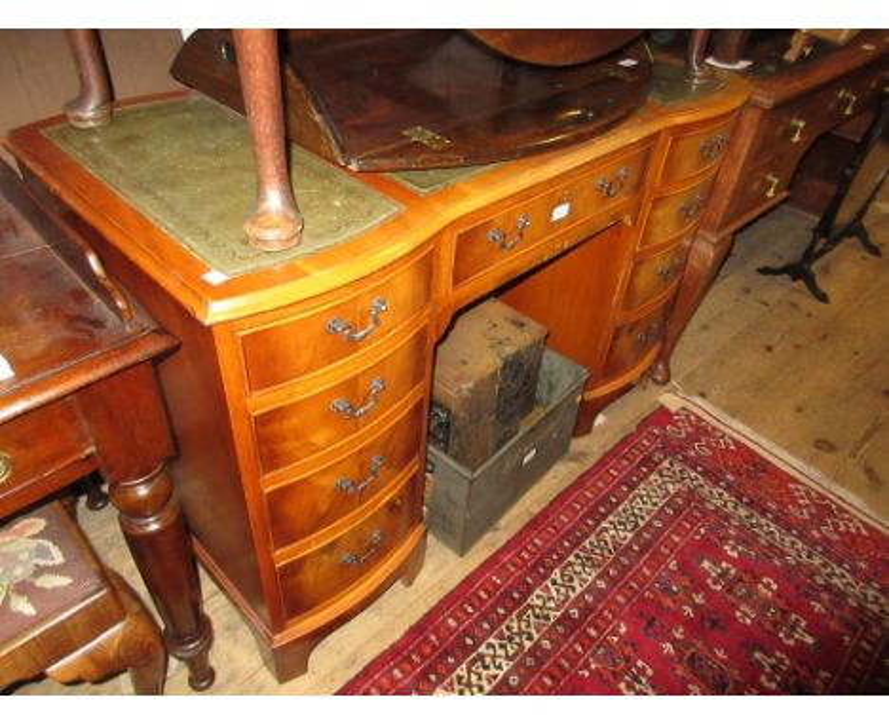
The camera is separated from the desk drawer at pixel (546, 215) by 1940 mm.
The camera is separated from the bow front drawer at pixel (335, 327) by 1544 mm.
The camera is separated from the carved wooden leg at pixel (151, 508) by 1668 mm.
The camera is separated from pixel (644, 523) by 2568 mm.
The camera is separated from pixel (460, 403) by 2149 mm.
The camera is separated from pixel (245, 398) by 1540 mm.
